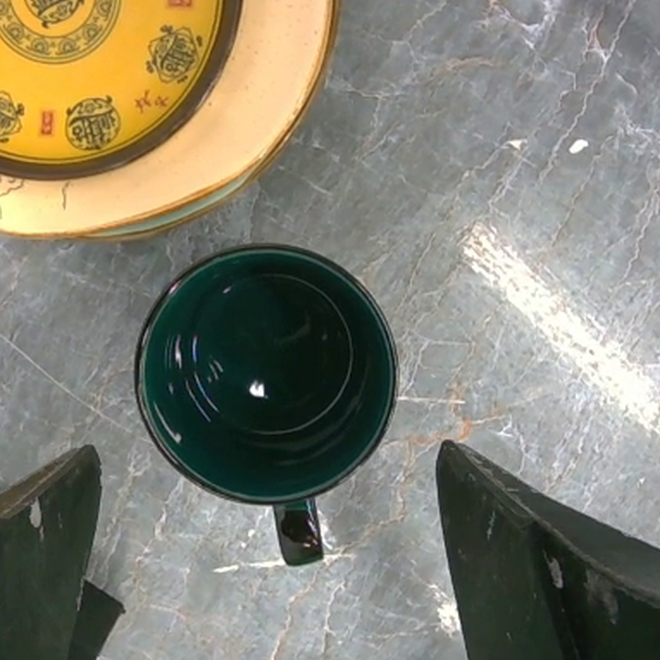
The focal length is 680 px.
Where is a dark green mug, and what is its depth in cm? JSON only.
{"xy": [267, 350], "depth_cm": 30.6}
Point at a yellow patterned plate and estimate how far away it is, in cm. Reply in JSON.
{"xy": [56, 69], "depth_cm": 27.1}
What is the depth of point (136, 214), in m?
0.265
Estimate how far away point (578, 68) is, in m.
0.290
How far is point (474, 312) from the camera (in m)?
0.306
